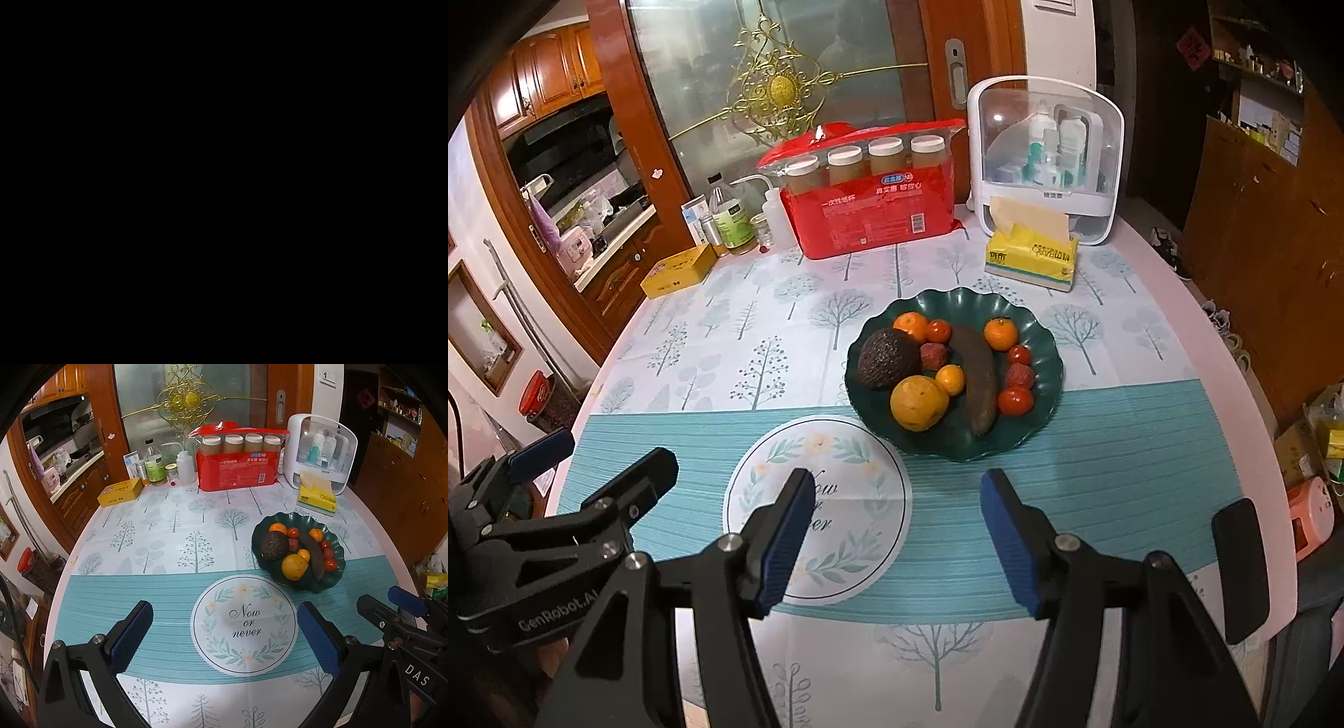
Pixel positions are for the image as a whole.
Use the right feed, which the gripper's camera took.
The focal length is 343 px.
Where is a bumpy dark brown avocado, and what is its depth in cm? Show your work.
Position in the image: (888, 357)
Edge pixels: (888, 327), (888, 390)
Apparent size = 390 - 327 = 63 px
Physical size ≈ 6.6 cm
Depth = focal length * physical size / apparent size = 343 * 6.6 / 63 = 35.9 cm
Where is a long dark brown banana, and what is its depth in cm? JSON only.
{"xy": [978, 380], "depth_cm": 33.2}
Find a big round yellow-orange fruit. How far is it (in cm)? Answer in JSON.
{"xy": [919, 403], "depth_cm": 31.1}
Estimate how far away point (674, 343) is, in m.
0.514
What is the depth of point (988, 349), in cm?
35.3
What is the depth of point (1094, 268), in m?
0.476
